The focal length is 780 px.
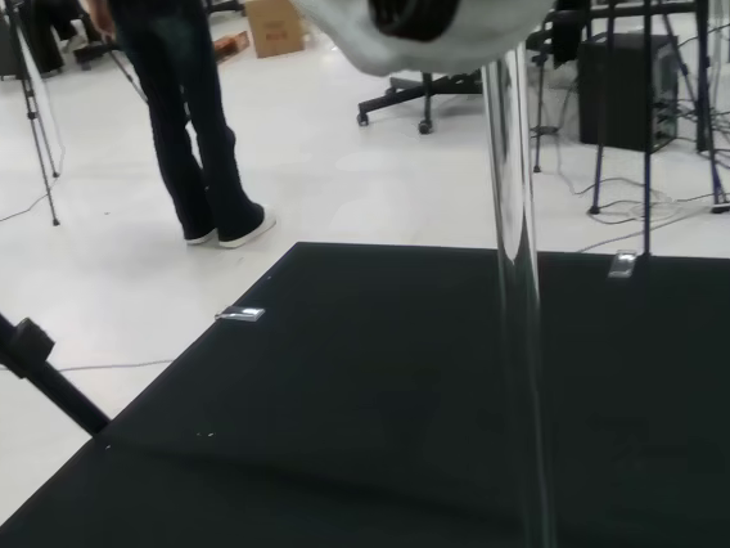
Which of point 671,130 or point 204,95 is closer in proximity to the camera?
point 204,95

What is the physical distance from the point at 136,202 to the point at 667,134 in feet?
6.49

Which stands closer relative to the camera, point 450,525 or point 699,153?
point 450,525

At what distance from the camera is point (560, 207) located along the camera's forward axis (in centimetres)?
249.1

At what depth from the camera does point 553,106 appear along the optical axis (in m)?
3.24

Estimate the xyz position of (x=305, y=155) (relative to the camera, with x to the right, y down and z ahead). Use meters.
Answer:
(-0.248, -0.495, 3.267)

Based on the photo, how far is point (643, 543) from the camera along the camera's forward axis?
17.21 inches

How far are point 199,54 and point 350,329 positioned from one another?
1746mm

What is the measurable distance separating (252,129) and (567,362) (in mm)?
3247

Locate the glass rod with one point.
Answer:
(516, 314)

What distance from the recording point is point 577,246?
89.10 inches

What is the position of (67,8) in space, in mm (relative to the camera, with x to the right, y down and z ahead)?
(-1938, -1732, 5195)

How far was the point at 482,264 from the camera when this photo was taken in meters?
0.75

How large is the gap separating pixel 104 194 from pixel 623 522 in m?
3.02

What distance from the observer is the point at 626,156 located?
2760mm

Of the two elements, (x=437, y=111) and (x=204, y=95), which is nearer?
(x=204, y=95)

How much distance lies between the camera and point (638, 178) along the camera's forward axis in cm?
259.1

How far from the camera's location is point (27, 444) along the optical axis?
183.2cm
